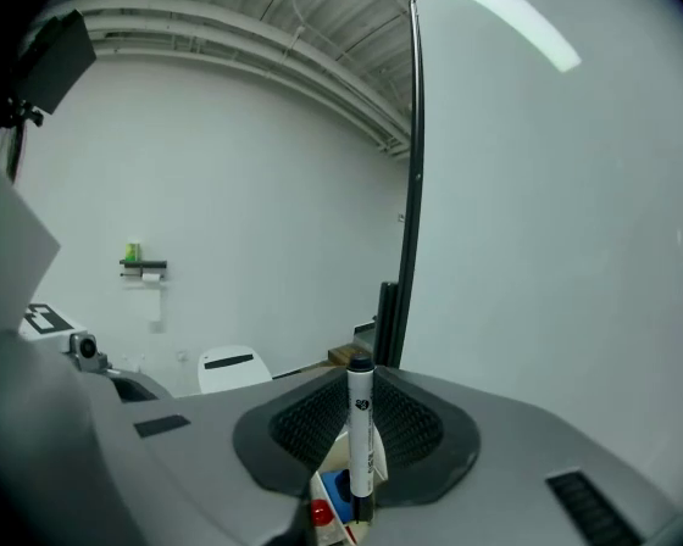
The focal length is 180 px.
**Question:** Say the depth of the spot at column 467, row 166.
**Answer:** approximately 0.127m

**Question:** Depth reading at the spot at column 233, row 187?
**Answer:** approximately 1.137m

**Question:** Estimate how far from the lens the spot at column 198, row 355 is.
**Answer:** approximately 1.078m

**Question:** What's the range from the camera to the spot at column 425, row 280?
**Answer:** approximately 0.175m

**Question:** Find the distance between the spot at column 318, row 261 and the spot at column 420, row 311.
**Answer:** approximately 1.473m

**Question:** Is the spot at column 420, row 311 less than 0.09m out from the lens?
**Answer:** no

